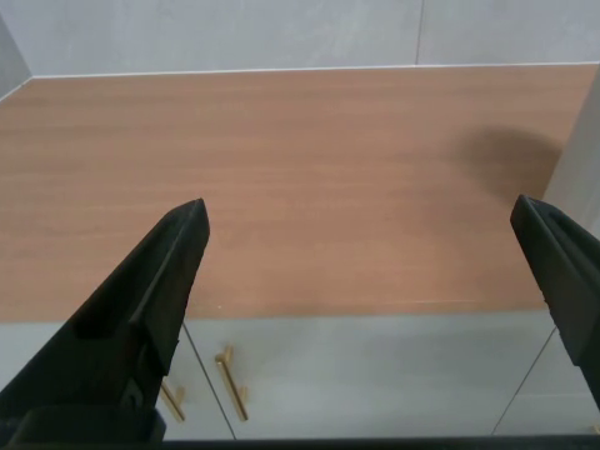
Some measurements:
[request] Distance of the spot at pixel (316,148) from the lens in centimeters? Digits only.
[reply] 57.7
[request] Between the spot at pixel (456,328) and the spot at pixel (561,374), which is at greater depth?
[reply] spot at pixel (561,374)
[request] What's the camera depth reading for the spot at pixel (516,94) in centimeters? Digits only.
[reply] 69.5
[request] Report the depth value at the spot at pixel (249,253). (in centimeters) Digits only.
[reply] 42.0
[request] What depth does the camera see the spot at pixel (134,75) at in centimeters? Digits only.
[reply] 83.3
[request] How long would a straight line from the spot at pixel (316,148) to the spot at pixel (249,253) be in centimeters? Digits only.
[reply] 22.2
